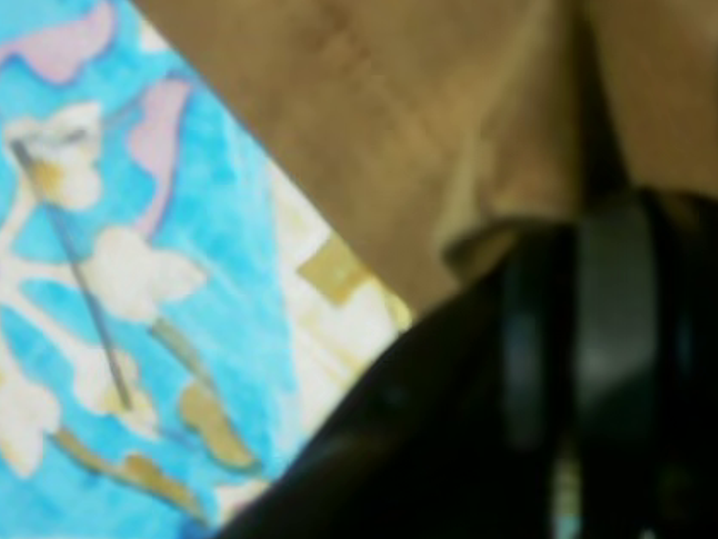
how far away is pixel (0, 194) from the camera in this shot 14.8 centimetres.
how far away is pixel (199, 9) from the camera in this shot 12.0 centimetres.
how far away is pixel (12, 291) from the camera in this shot 15.1 centimetres.
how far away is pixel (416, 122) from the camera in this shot 11.3 centimetres.
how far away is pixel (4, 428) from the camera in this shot 15.8 centimetres.
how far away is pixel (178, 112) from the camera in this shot 13.6 centimetres.
